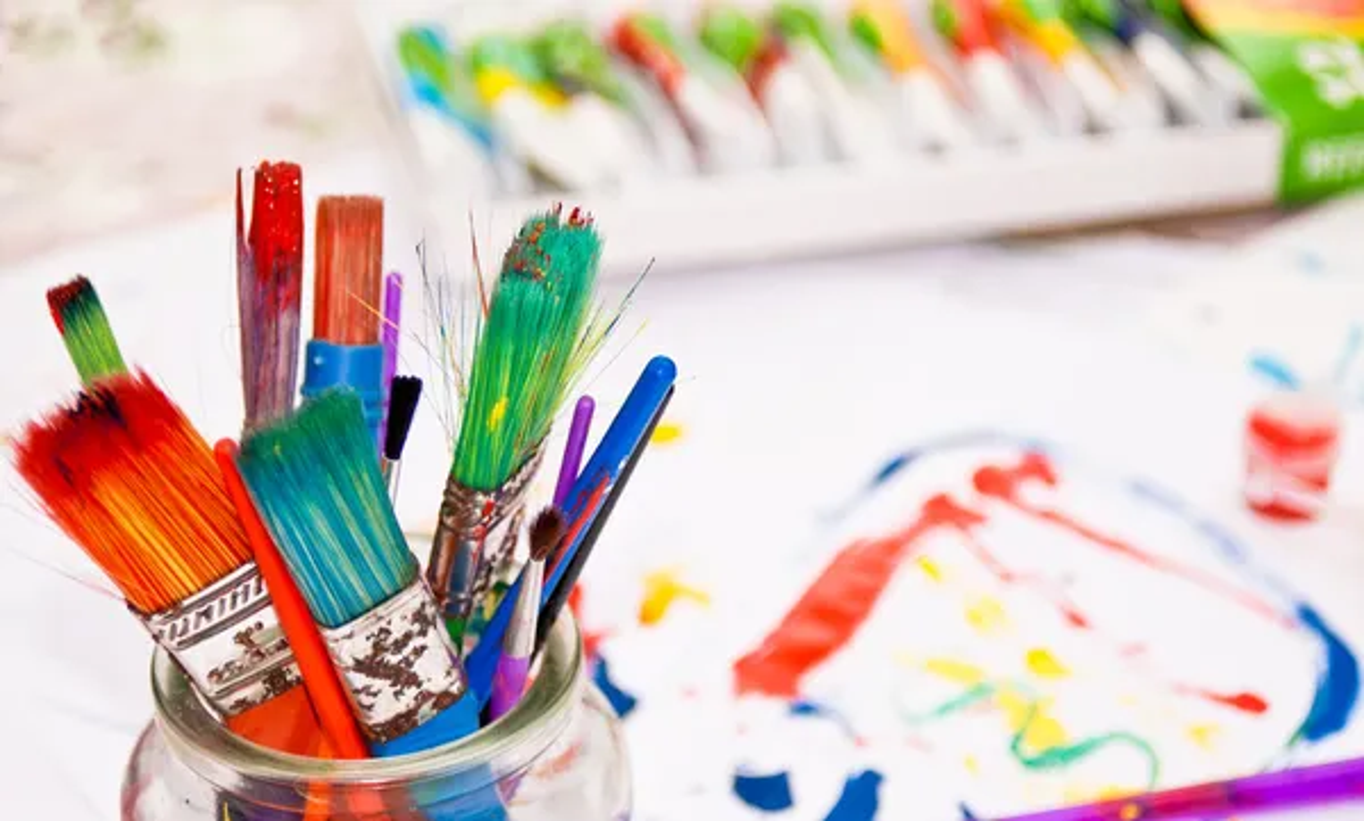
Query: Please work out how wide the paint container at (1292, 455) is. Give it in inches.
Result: 1.0
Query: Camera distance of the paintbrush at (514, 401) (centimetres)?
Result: 46.0
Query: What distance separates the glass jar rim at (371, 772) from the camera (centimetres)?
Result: 46.2
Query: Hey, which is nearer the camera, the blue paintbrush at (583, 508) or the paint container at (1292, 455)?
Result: blue paintbrush
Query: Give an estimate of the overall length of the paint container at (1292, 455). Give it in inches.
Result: 1.4
